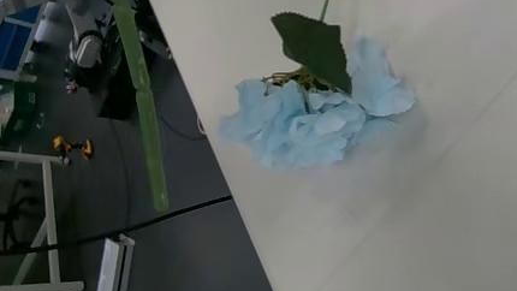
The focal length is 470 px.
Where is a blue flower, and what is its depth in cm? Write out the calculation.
Pixel: (289, 125)
Opposite edges: (234, 141), (401, 82)
Apparent size = sqrt((401 - 234)**2 + (141 - 82)**2) = 177 px
Physical size ~ 14.7 cm
Depth = focal length * physical size / apparent size = 470 * 14.7 / 177 = 39.0 cm
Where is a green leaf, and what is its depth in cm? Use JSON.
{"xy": [321, 48], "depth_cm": 33.3}
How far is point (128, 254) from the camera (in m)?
2.370
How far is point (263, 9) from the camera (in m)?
0.584
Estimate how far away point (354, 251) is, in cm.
40.5
